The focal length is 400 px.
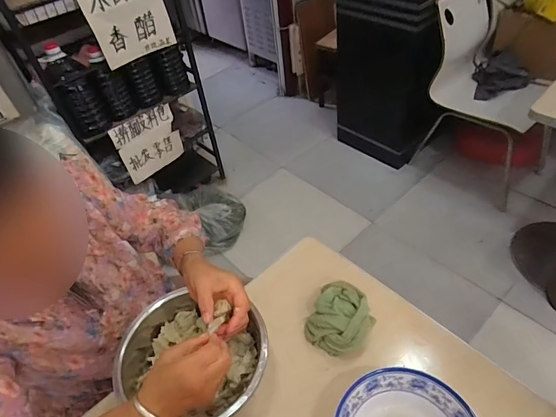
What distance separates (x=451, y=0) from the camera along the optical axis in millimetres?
1454

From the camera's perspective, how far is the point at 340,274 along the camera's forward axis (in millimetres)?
775

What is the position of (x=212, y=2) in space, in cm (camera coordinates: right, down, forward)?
(-43.5, -136.6, 261.8)

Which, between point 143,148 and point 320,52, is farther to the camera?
point 320,52

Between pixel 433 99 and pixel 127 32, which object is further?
pixel 433 99

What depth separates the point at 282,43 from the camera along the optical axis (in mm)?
2337

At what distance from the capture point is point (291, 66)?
2.40 metres

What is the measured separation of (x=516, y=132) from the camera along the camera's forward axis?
1.50 m

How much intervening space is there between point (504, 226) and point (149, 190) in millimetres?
1594

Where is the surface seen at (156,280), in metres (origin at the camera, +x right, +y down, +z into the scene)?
(-0.311, 0.186, 1.017)

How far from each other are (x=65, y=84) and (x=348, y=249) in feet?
4.61

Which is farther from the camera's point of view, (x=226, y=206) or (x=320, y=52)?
(x=320, y=52)

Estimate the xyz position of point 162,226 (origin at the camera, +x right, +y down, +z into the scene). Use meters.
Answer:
(-0.240, 0.037, 0.820)

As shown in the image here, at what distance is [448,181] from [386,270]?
50.5cm

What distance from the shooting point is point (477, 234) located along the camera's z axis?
1.73 meters

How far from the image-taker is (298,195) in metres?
2.31

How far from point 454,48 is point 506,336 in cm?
114.6

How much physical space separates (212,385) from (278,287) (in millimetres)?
277

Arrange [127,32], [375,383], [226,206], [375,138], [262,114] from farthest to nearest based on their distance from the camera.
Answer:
[262,114], [375,138], [226,206], [127,32], [375,383]

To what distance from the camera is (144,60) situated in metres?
1.51

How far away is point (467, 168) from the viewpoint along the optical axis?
1.74 m

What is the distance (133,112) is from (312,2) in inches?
53.58

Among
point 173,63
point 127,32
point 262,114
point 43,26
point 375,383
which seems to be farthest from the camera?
point 262,114
